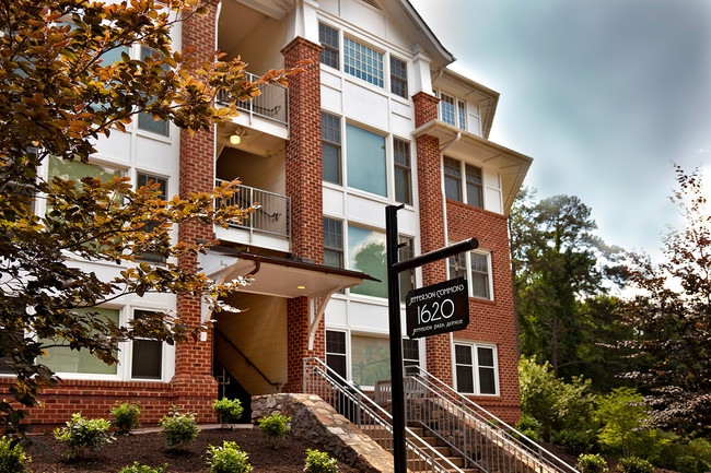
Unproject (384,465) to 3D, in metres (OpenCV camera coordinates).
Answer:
(0.48, 3.83, 11.66)

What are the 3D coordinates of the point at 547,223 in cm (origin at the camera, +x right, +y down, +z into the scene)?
(1382, -94, 5031)

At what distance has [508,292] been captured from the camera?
74.9ft

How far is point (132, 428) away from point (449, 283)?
8037 millimetres

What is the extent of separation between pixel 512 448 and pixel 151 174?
10.0 metres

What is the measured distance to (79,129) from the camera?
5.36 metres

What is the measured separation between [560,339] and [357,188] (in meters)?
30.5

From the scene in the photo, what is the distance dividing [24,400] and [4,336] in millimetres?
450

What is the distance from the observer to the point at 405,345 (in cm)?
1930

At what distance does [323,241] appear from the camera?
59.4ft

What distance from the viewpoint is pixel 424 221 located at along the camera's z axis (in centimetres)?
2073

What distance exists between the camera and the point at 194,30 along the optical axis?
54.6 feet

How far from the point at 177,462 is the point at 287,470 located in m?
1.72

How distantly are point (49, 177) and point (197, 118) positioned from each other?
9.37 metres

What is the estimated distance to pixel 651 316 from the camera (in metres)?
16.6

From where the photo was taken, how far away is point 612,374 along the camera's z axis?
1774 inches

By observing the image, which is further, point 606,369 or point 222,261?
point 606,369

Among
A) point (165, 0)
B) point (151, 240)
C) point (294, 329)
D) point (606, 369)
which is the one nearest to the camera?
point (165, 0)

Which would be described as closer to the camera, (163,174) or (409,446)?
(409,446)

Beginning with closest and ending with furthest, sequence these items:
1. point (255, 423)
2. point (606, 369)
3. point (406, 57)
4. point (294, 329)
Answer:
point (255, 423) < point (294, 329) < point (406, 57) < point (606, 369)

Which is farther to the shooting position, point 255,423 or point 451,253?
point 255,423

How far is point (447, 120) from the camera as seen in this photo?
78.6ft

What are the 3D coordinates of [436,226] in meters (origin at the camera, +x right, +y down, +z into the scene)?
(2.44, -0.29, 20.89)
